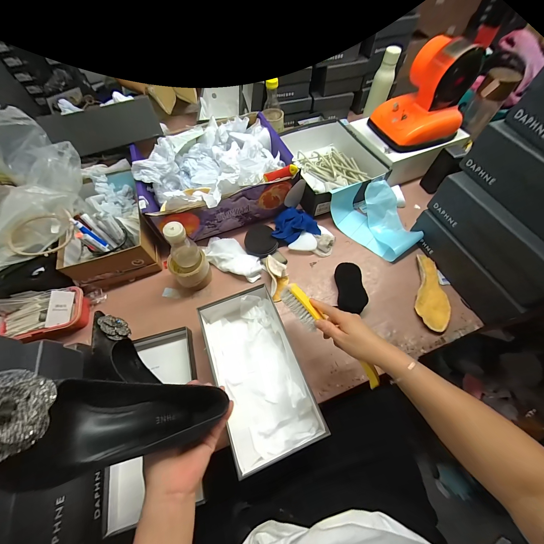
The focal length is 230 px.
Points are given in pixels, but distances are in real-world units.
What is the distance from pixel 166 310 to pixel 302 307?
350mm

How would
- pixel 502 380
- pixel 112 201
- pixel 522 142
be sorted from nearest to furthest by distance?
pixel 522 142 < pixel 112 201 < pixel 502 380

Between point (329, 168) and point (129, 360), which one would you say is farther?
point (329, 168)

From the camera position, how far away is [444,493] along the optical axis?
35.63 inches

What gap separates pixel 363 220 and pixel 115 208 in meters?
0.696

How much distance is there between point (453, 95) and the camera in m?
0.604

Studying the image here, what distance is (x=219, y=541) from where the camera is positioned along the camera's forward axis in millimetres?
347

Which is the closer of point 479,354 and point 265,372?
point 265,372

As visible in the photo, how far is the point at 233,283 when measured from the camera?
60.4cm

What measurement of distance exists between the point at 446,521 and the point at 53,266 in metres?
1.554

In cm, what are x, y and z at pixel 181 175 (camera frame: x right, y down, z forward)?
(-25.6, -27.5, 65.5)

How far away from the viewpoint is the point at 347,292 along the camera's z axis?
559 mm

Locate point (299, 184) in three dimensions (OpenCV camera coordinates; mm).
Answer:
(76, -239, 632)

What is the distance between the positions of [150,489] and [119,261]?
0.475 m

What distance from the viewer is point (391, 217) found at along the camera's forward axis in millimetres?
676

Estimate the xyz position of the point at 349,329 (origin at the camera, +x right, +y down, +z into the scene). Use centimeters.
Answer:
(12.8, 9.4, 38.2)

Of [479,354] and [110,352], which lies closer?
[110,352]

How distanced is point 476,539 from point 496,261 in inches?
42.26

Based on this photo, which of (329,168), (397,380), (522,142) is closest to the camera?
(397,380)

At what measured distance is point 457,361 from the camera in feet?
2.587

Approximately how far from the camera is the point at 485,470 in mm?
275

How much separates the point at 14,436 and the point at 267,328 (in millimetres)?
397

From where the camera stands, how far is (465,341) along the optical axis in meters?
0.886
